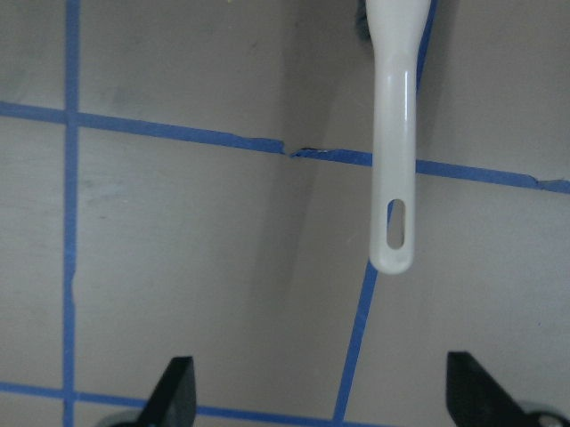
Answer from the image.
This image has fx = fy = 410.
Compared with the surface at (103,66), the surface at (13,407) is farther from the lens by 0.081m.
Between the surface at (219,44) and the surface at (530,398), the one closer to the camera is the surface at (219,44).
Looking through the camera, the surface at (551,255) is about 0.324m away.
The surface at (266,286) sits 0.332m from the camera.
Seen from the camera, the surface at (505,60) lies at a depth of 0.283m.
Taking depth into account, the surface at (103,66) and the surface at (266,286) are 0.201m apart.
